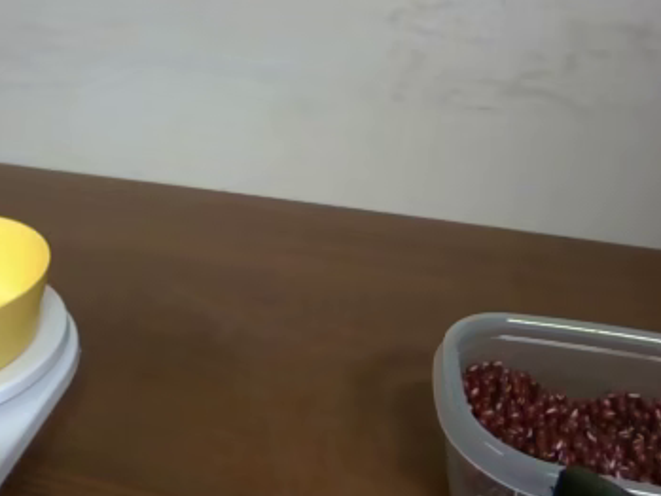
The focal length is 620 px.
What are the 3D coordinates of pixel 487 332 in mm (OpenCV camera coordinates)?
(80, 43, 326)

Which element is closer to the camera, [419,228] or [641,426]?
[641,426]

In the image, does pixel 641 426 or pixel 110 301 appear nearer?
pixel 641 426

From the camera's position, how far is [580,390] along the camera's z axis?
1.113 ft

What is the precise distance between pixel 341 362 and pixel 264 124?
28.7cm

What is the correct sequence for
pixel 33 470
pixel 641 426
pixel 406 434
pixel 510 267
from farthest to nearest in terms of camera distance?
pixel 510 267 > pixel 406 434 > pixel 641 426 > pixel 33 470

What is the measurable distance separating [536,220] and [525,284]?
0.12 metres

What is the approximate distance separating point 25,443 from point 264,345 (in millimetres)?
166

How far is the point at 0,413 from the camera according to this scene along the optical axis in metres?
0.29

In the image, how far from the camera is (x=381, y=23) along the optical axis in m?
0.55

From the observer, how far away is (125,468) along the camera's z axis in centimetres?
30.2

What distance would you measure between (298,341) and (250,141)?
10.33 inches

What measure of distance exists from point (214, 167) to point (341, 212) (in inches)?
5.43

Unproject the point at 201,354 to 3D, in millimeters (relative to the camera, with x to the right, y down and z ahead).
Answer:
(-84, 70, 393)

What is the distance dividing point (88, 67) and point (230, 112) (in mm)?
149

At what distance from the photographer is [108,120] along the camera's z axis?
0.61 meters

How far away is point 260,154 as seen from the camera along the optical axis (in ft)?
2.02

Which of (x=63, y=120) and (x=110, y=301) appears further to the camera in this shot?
(x=63, y=120)

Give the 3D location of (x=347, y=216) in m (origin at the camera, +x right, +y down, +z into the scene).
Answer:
(0.015, -0.031, 0.614)

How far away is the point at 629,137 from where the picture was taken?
1.915 feet

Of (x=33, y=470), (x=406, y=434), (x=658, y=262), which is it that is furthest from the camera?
(x=658, y=262)

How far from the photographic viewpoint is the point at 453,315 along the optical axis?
1.557ft

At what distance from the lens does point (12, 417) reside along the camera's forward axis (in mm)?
289
